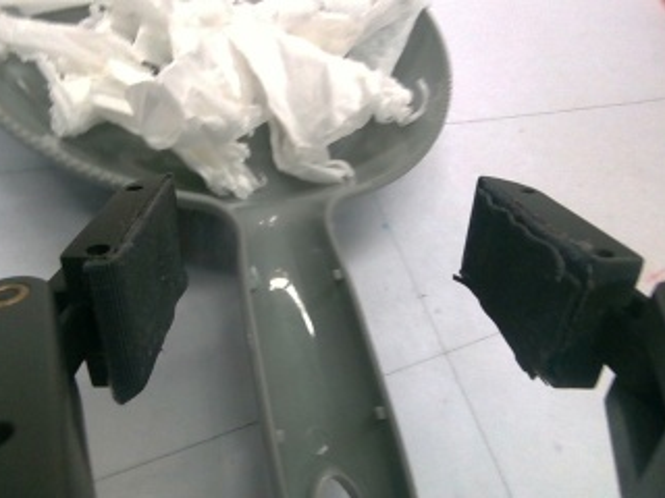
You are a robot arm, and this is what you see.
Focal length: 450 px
[INFO] closer to camera (the spot at (424, 220) vs the spot at (651, 30)): spot at (424, 220)
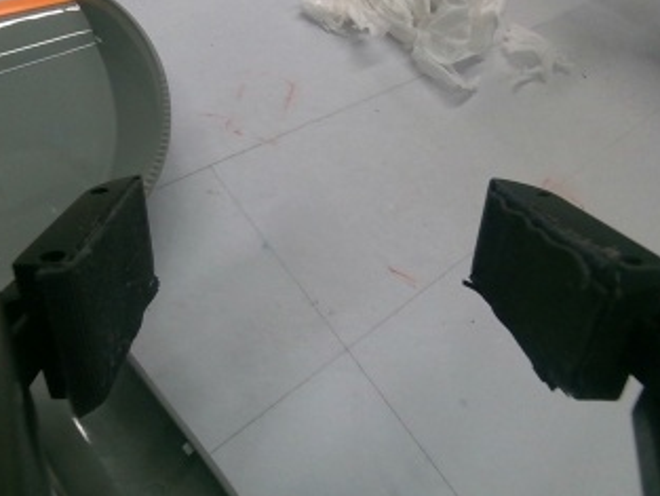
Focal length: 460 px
[INFO] closer to camera (the spot at (498, 214) vs the spot at (245, 467)): spot at (498, 214)
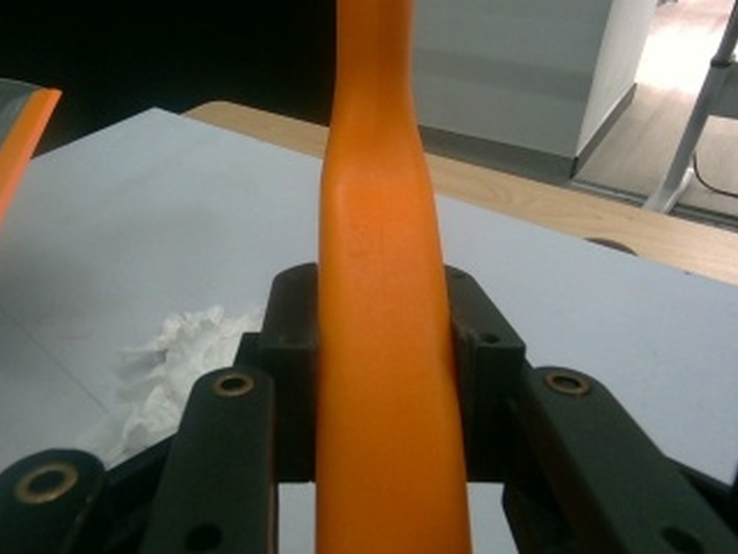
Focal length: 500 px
[INFO] closer to camera (the spot at (109, 324) vs the brush handle at pixel (379, 287)): brush handle at pixel (379, 287)
